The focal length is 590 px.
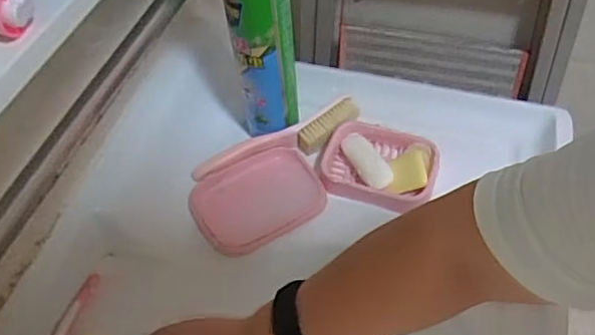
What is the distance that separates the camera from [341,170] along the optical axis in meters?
0.663

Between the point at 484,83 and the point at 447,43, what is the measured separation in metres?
0.099

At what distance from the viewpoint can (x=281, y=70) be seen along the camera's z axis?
2.007ft

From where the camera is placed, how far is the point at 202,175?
0.658m

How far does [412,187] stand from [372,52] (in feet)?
1.576

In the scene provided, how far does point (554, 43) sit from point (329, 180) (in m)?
0.518

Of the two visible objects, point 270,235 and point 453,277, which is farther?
point 270,235

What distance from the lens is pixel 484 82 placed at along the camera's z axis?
102.7 cm

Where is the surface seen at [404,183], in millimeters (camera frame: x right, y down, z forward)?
(116, 17, 627)

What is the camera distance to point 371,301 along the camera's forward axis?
41.5 cm

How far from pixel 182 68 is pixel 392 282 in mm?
402

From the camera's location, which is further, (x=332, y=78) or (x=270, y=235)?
(x=332, y=78)

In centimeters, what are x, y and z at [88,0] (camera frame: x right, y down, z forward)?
(-11.4, -9.3, 35.8)

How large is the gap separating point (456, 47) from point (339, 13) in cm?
22.1

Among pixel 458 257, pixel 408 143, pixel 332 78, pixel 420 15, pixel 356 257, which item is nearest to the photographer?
pixel 458 257

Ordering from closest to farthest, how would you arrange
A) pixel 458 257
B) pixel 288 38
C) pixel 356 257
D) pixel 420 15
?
pixel 458 257 < pixel 356 257 < pixel 288 38 < pixel 420 15

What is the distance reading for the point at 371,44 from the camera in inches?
40.87

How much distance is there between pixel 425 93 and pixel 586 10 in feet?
1.253

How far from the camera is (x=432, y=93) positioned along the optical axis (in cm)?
70.1

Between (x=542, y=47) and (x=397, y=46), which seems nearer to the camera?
(x=542, y=47)

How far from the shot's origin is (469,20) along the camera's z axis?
3.244 ft

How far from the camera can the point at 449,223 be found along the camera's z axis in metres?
0.388

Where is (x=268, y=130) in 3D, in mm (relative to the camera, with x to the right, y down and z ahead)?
(-30, -41, 682)
